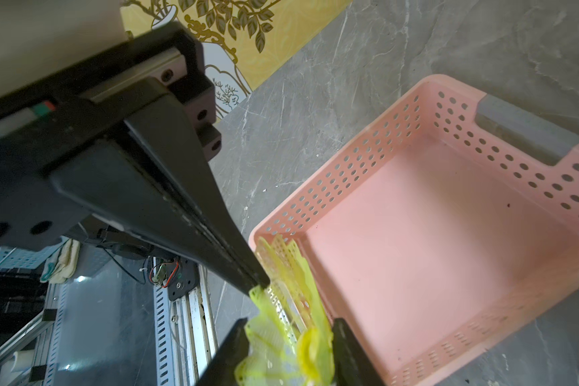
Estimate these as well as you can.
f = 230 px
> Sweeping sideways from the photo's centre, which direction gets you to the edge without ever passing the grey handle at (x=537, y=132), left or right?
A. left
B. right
A. left
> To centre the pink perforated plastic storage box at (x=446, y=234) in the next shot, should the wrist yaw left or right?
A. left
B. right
B. right
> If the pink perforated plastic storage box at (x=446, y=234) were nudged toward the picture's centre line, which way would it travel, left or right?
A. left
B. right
A. left
